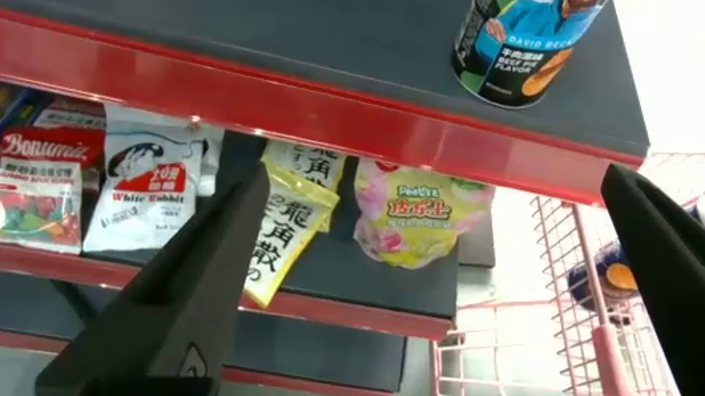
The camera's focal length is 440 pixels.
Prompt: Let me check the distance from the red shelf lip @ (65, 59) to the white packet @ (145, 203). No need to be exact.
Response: roughly 40 centimetres

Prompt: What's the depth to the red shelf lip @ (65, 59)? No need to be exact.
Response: Close to 23 centimetres.

